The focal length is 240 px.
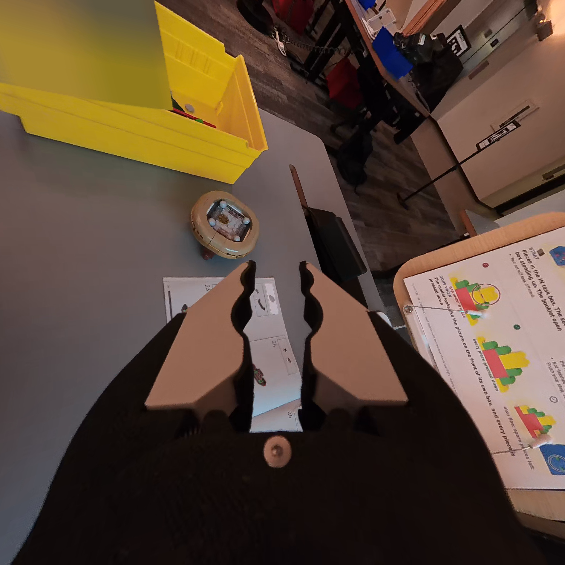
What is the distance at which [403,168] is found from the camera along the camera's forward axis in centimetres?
353.3

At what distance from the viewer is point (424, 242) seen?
2.902m

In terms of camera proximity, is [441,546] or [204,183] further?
[204,183]

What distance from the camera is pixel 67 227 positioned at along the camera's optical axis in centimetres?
27.2

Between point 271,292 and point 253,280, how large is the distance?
27.6 cm

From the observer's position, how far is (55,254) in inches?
10.09

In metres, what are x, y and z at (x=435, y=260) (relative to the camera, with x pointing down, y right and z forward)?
(-0.032, 0.235, 0.367)

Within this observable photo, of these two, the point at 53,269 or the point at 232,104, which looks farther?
the point at 232,104

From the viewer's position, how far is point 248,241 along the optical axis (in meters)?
0.345

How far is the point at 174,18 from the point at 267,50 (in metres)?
2.714

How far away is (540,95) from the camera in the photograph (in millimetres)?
4859

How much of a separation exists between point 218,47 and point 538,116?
24.708 feet

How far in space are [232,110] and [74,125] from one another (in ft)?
0.842

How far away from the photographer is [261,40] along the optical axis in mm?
2351

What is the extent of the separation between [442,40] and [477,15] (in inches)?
144.96

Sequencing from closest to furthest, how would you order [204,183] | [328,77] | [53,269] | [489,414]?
1. [53,269]
2. [489,414]
3. [204,183]
4. [328,77]

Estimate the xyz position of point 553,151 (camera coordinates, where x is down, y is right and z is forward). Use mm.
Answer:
(-2584, 5355, 4760)

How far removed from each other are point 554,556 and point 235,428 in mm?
321

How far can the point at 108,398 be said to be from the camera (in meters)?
0.064

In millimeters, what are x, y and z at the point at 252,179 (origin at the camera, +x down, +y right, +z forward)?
(-206, -59, 482)

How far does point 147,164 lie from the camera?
36.0 centimetres

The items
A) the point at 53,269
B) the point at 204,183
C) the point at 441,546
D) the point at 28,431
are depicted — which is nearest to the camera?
the point at 441,546

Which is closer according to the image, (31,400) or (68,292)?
(31,400)
